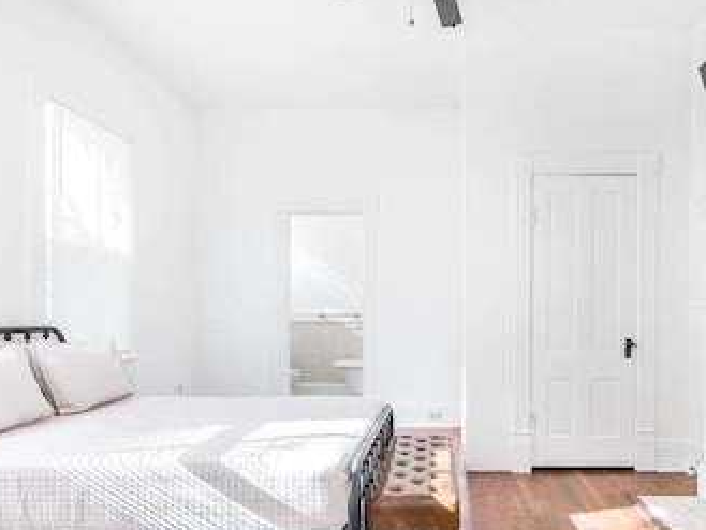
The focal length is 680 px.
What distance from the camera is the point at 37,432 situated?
279 cm

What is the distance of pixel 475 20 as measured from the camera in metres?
4.41

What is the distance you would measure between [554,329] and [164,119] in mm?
3564

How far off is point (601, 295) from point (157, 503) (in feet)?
10.6

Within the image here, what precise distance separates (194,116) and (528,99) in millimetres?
3239

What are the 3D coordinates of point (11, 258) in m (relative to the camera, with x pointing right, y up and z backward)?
(-1.74, 0.02, -3.82)

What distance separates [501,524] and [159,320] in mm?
3406

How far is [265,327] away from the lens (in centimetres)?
633

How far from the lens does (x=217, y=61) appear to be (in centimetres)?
536

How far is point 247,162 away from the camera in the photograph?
650 centimetres

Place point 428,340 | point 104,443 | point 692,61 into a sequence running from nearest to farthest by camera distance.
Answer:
point 104,443 → point 692,61 → point 428,340

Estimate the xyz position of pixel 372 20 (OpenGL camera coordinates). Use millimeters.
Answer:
(148, 1545, -4452)

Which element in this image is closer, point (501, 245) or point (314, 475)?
point (314, 475)

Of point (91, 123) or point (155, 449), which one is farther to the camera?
point (91, 123)

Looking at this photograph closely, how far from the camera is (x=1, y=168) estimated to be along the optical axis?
12.4 ft

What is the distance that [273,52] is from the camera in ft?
16.8

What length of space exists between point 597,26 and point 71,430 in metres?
3.85

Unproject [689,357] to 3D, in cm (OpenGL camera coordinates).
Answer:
(228, -62, -428)

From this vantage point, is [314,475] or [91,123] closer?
[314,475]

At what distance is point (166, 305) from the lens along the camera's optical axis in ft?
19.1

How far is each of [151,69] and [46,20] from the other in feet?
4.50

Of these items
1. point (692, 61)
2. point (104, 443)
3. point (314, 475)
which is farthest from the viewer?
point (692, 61)

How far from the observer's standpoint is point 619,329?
14.4ft
